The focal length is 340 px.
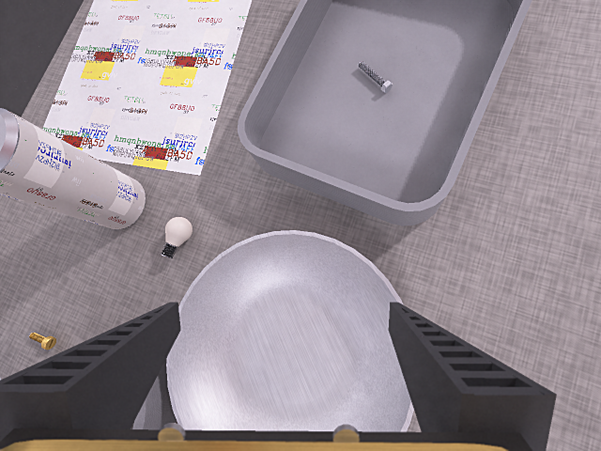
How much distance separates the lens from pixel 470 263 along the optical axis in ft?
0.865

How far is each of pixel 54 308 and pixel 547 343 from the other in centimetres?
42.0

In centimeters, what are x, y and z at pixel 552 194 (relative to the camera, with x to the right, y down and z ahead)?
(19.4, -2.3, 26.3)

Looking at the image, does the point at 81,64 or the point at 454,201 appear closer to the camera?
the point at 454,201

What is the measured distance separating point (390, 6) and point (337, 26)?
0.173ft

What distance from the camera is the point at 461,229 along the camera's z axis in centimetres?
27.1

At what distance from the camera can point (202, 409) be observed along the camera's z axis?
0.256 metres

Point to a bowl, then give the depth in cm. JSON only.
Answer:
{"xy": [287, 341], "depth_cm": 27.4}

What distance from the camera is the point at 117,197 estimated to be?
296 millimetres

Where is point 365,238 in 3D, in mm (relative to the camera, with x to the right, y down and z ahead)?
(54, 11, 284)

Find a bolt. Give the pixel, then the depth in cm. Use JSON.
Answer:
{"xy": [376, 77], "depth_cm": 30.6}

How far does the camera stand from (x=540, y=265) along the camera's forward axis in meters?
0.254

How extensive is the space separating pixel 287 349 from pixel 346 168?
15.9 cm

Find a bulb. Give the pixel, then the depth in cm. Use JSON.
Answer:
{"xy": [176, 235], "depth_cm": 29.8}

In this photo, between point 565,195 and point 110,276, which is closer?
point 565,195

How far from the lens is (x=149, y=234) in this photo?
1.073 feet

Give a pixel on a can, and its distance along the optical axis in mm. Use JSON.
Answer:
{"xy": [64, 177], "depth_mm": 246}

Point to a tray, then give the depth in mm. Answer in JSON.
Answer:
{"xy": [369, 123], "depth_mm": 304}

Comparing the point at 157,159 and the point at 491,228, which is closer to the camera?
the point at 491,228

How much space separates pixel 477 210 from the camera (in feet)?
0.891

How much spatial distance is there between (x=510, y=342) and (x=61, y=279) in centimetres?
39.7

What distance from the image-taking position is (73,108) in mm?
385
